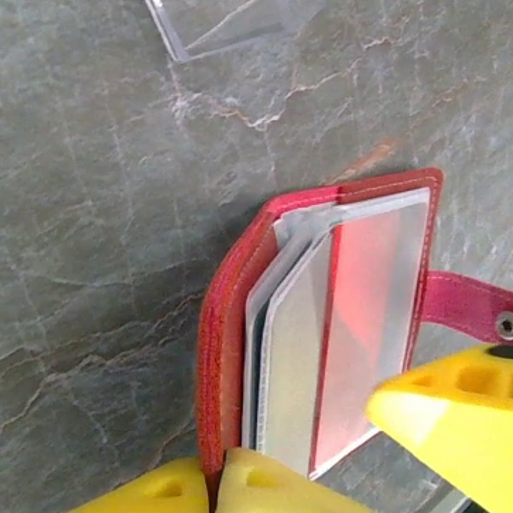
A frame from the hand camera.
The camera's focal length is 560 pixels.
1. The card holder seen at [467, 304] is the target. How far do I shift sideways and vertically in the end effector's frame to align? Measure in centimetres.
Go 8.5 centimetres to the right and 2.0 centimetres down.
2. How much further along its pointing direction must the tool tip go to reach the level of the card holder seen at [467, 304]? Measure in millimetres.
About 101 millimetres, forward only.
